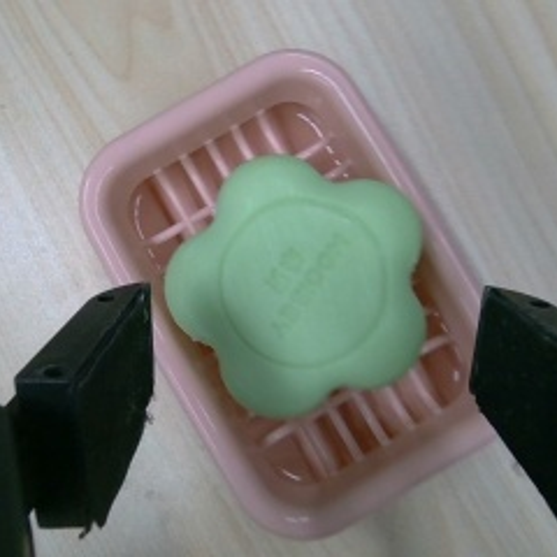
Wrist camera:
the pink soap dish length - 122 mm
the pink soap dish_width - 86 mm
grip width for the green flower-shaped soap - 59 mm
more distant of the pink soap dish / the green flower-shaped soap - the pink soap dish
the pink soap dish at (316, 467) distance from the green flower-shaped soap at (291, 293) - 62 mm
